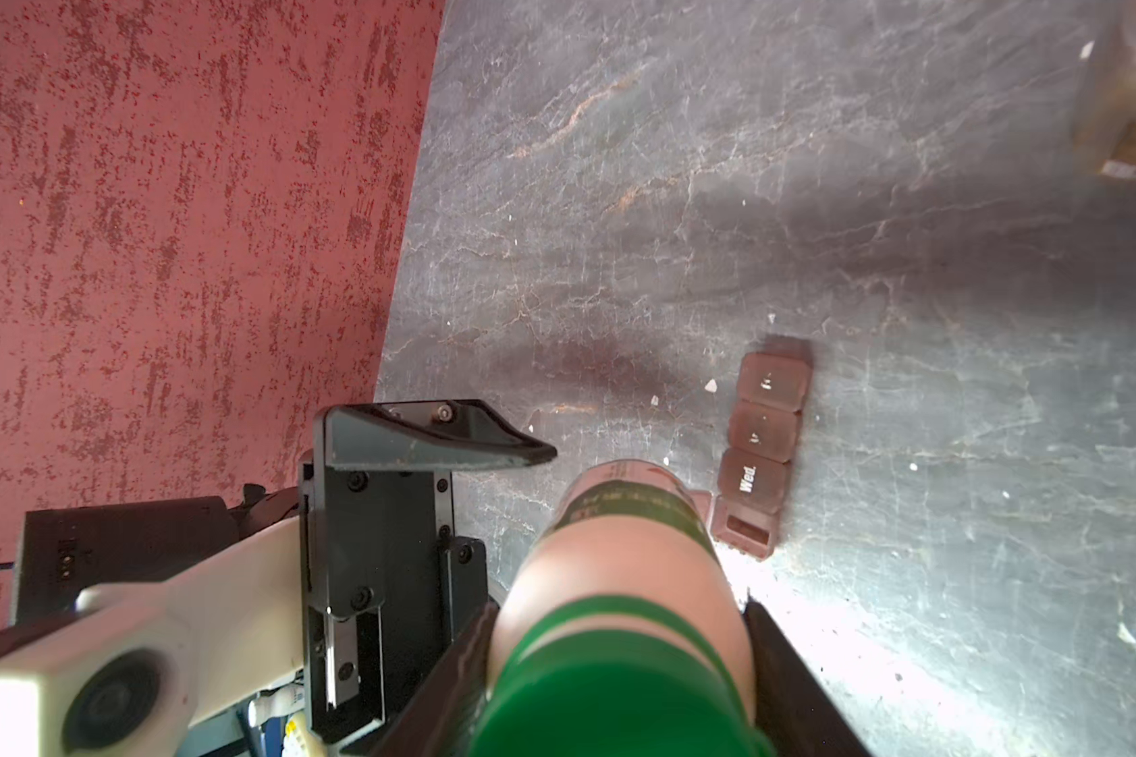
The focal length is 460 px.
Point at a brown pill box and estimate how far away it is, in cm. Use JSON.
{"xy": [761, 429], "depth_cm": 27.5}
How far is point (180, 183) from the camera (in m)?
0.506
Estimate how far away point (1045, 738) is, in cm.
20.6
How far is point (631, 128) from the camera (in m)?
0.388
